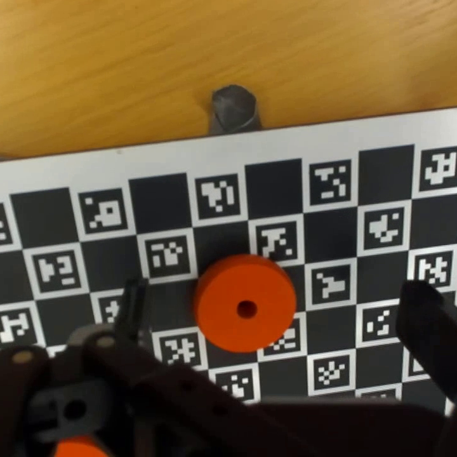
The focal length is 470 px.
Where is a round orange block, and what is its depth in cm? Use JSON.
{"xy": [244, 294], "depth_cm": 16.3}
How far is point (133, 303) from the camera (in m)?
0.135
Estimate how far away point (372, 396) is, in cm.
19.5
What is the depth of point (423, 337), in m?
0.143
